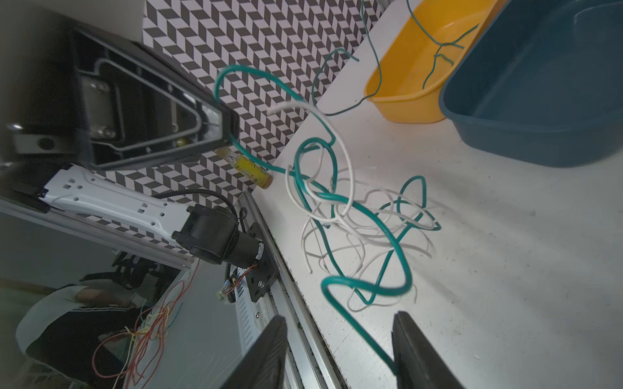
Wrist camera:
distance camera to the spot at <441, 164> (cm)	30
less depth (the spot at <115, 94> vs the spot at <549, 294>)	spot at <115, 94>
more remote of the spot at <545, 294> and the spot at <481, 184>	spot at <481, 184>
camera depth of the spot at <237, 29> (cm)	58
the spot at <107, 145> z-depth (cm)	12
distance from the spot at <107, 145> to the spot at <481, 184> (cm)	33
